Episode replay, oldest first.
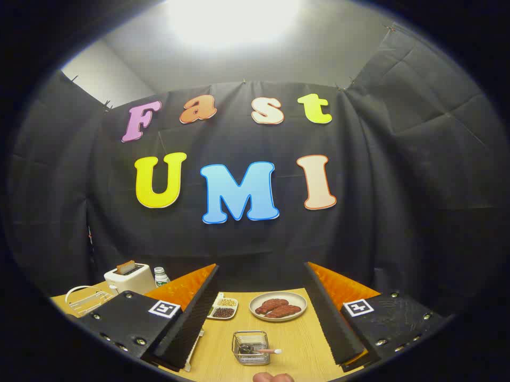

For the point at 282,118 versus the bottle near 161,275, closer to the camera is the bottle near 161,275.
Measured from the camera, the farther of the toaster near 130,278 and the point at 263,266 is the point at 263,266.
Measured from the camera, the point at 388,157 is 63.3 cm away.
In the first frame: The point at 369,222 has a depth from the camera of 68.5 cm.
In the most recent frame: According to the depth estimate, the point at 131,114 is 79.5 cm from the camera.
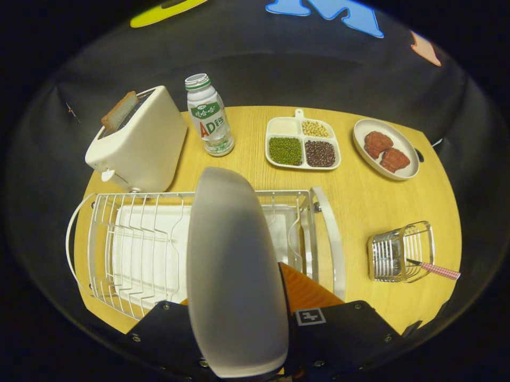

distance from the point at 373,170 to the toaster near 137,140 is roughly 43.9 cm
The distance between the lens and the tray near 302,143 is 33.2 cm.
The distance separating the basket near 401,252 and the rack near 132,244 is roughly 43.8 cm.
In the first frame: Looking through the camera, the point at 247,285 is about 67.5 cm away.
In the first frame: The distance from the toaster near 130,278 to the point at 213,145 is 71.6 cm.
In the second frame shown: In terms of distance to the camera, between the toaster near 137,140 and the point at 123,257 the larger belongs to the point at 123,257.
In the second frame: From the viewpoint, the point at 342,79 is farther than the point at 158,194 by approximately 12.1 cm.
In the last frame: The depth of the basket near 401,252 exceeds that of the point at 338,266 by 2.7 cm.
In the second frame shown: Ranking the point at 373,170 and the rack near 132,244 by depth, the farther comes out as the point at 373,170.
